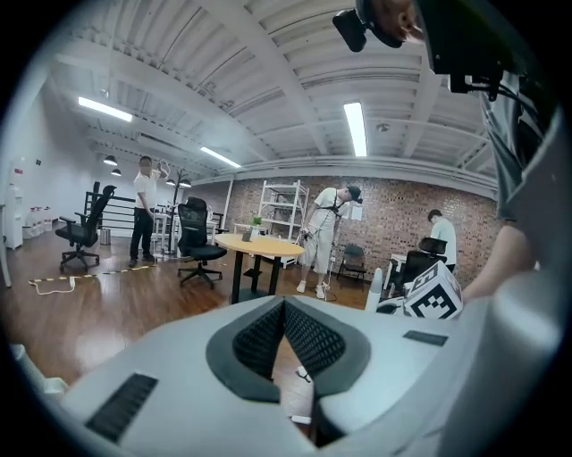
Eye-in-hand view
> From the camera's point of view, is pixel x=333, y=154 or pixel x=198, y=249 farther away?
Pixel x=333, y=154
> Please compute the straight-line distance between pixel x=188, y=303 and pixel x=221, y=141.
5.96 m
> What's the camera's distance to pixel x=221, y=141?
4.90 m
> How far off is pixel x=360, y=145 from whoever took this picture?
2.82 m
> How far away does pixel x=337, y=113 sit from the point where this was shot?
2.89 m
> Where along the depth axis is pixel x=393, y=149, counting from the camera?
3.67 m
> Need depth of pixel x=188, y=303 from the camera.
1.72 m
